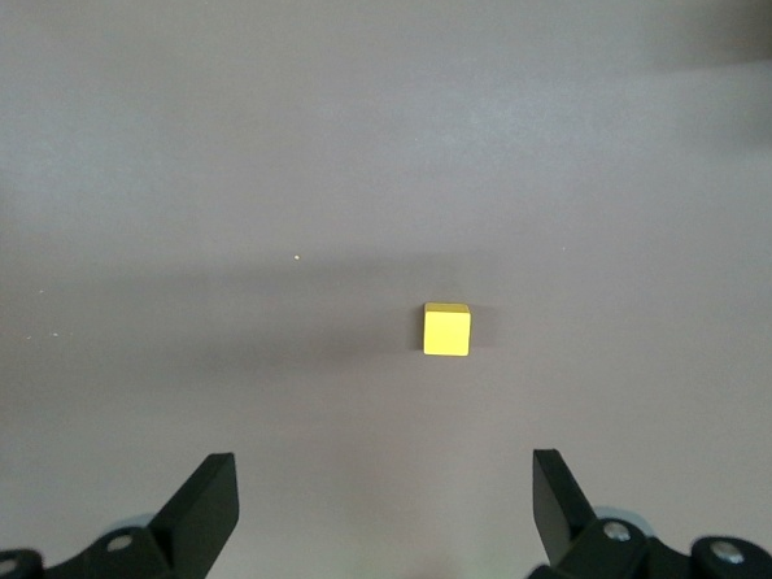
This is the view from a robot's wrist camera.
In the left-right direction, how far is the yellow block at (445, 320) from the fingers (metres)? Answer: 0.044 m to the right.
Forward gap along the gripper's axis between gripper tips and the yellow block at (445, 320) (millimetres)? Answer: 381 mm.
